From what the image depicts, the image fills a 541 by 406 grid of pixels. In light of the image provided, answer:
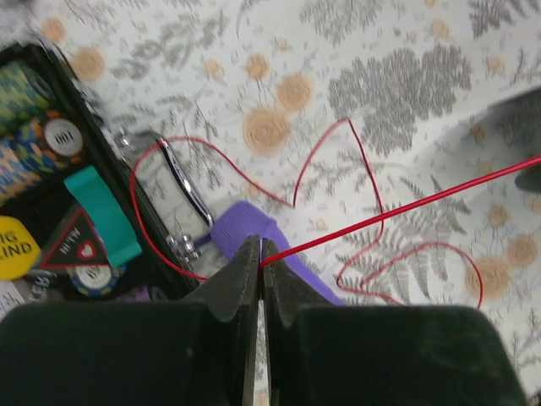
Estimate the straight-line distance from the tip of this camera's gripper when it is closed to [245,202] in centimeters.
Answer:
10.9

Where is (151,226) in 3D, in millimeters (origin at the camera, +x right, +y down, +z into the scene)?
(-83, 15, 245)

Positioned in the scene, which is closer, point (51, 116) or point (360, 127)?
point (51, 116)

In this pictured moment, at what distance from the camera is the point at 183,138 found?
11.08 inches

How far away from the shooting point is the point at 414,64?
0.289 m

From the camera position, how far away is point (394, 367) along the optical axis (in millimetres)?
30

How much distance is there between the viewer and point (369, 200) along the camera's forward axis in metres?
0.289

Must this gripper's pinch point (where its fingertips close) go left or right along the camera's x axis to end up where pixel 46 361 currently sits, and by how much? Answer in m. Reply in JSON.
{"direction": "left", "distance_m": 0.019}

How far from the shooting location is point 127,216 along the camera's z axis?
0.800ft

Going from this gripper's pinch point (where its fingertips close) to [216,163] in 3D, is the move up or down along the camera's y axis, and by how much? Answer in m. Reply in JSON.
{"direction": "up", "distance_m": 0.054}

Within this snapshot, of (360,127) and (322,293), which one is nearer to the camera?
(322,293)

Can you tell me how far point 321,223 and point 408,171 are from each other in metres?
0.090

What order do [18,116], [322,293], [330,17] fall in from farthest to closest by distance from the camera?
1. [330,17]
2. [18,116]
3. [322,293]

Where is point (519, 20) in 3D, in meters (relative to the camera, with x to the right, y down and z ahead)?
(0.228, -0.165, 0.293)

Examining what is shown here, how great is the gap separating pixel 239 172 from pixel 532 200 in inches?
10.41

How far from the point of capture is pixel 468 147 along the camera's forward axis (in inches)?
11.52

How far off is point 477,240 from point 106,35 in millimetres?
369

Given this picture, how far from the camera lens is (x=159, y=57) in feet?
0.918

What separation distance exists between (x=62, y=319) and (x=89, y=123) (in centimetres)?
24.7

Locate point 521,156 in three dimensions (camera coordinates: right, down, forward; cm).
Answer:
(23.2, -4.4, 29.5)

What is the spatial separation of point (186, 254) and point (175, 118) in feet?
0.379

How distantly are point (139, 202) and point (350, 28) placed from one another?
0.754 feet

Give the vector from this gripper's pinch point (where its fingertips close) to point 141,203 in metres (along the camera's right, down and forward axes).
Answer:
(-0.089, -0.020, 0.095)

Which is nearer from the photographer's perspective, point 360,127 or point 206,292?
point 206,292

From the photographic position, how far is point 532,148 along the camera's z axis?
0.295 meters

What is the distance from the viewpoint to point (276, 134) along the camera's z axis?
0.285m

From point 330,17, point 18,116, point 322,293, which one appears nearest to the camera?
point 322,293
